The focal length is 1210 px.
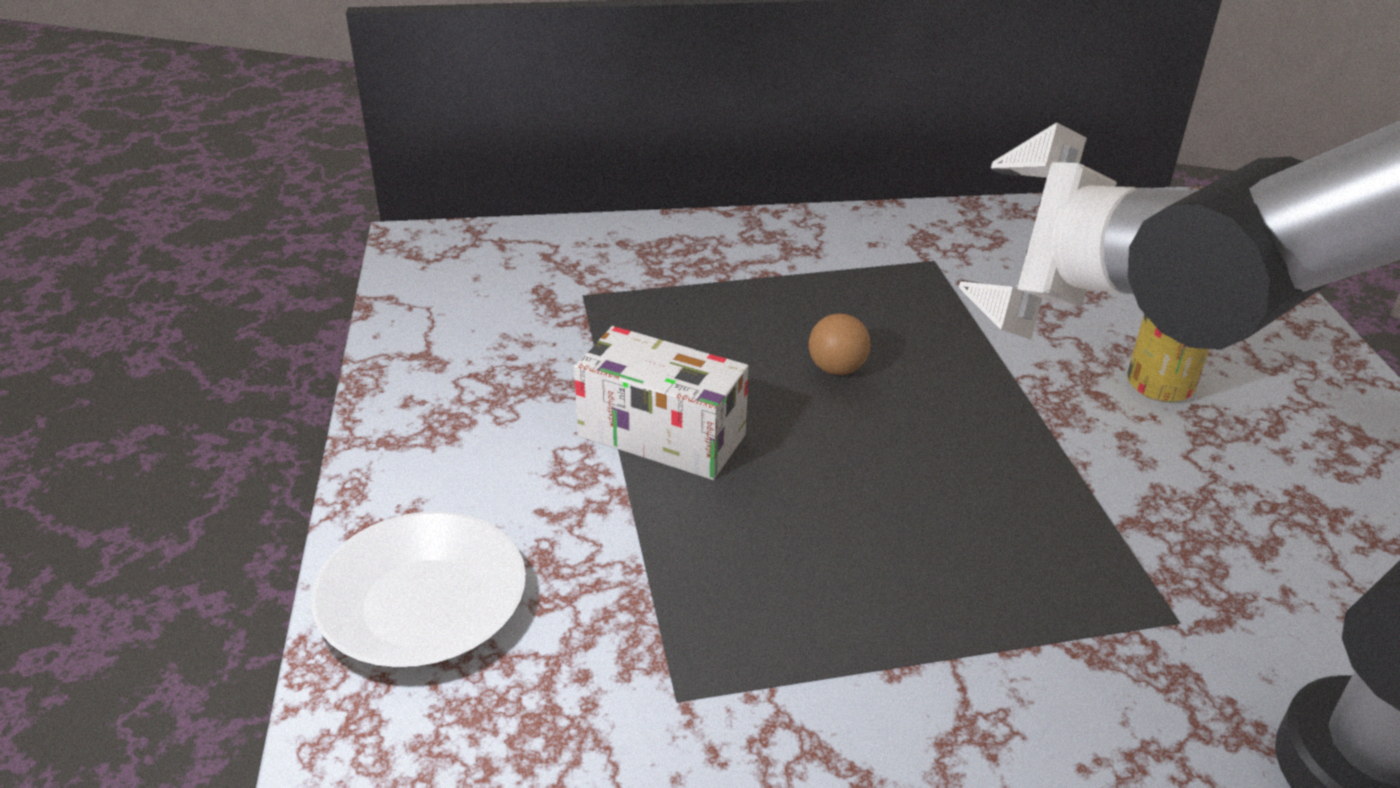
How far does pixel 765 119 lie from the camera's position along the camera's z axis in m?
1.46

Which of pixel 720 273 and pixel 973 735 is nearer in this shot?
pixel 973 735

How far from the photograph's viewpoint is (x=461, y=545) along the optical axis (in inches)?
36.72

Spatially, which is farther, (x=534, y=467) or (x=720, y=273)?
(x=720, y=273)

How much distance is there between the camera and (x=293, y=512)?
2.09 meters

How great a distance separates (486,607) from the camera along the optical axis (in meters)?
0.89

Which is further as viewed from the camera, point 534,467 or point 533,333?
point 533,333

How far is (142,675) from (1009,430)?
1.39m

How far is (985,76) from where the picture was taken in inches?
57.29

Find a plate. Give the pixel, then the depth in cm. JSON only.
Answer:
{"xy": [418, 589], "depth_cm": 90.5}

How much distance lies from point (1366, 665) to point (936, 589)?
0.979 feet

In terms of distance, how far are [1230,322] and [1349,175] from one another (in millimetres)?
99

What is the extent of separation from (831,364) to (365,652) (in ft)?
1.59

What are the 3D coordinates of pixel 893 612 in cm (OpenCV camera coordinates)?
(14.4, 16.3, 89.7)

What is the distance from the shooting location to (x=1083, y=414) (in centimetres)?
109.0

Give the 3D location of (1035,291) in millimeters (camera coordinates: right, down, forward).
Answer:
(221, -67, 794)

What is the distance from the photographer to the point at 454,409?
108.4cm

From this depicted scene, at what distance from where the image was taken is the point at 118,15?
3.77 metres

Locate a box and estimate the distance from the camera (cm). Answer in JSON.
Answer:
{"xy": [662, 401], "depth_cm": 98.5}
